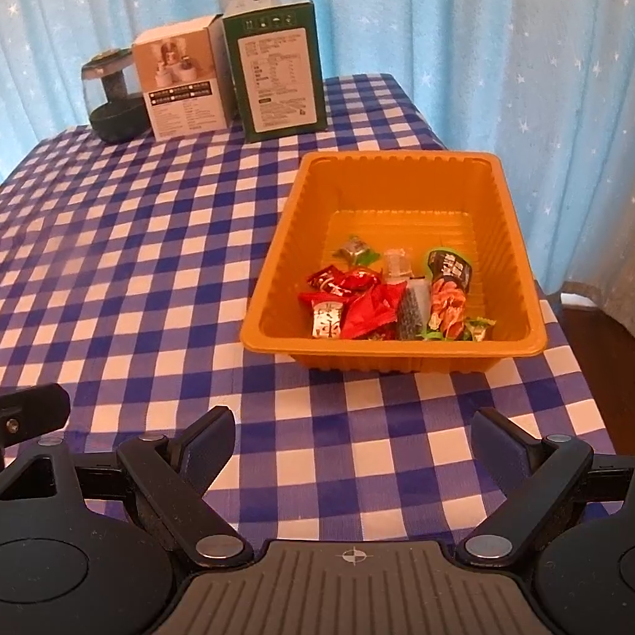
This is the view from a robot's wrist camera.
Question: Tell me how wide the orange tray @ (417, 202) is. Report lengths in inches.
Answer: 8.4 inches

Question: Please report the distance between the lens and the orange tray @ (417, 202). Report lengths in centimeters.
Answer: 49.8 centimeters

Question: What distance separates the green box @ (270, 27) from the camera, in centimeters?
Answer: 53.0 centimeters

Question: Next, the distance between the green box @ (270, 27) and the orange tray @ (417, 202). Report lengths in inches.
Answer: 12.5 inches

